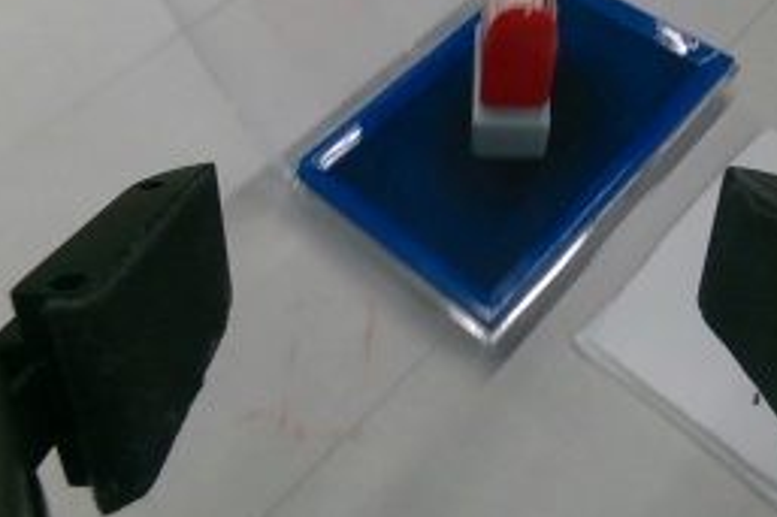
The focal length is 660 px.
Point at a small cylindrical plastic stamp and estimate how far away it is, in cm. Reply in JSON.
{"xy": [515, 61], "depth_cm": 18.2}
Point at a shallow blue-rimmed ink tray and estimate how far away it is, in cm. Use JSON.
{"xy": [482, 225], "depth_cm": 19.9}
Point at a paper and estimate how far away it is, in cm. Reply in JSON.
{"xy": [648, 340], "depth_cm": 19.2}
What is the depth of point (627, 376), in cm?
18.8
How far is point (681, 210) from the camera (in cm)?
21.6
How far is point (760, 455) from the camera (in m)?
0.18
